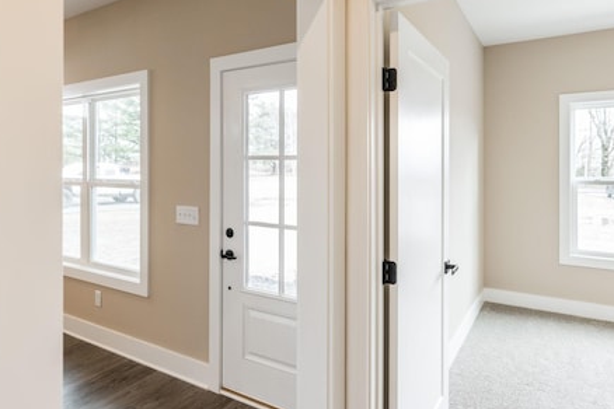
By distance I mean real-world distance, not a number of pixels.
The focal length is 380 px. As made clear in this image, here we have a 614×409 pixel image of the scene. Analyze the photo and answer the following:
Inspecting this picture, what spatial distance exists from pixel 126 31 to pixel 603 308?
15.8 feet

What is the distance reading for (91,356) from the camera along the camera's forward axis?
3.09m

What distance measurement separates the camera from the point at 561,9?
9.71ft

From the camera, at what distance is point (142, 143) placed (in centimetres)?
281

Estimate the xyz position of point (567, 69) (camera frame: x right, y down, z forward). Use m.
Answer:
(2.61, -1.36, 3.57)

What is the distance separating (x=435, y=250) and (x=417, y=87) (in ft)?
2.63

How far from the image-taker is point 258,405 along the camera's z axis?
2.39 m

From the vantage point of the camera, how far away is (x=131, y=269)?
122 inches

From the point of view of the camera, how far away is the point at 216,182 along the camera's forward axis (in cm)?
245

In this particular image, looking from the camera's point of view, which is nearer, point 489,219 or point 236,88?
point 236,88

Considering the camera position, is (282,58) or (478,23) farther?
(478,23)

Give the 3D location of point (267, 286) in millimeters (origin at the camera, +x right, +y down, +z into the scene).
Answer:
(-227, 479, 2356)

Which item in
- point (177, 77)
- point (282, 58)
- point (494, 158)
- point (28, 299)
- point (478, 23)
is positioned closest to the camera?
point (28, 299)

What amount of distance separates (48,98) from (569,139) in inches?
170

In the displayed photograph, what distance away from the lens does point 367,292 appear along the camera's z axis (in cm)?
140

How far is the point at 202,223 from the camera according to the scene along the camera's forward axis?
101 inches

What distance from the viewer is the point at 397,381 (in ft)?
4.97

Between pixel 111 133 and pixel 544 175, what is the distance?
13.4 ft

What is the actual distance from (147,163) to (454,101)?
2.32m

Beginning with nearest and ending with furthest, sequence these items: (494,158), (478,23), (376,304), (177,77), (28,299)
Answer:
1. (28,299)
2. (376,304)
3. (177,77)
4. (478,23)
5. (494,158)

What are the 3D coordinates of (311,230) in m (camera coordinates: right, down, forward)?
(0.02, 0.09, 1.36)

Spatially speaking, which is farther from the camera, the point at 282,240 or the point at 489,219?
the point at 489,219

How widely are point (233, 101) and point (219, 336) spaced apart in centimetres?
146
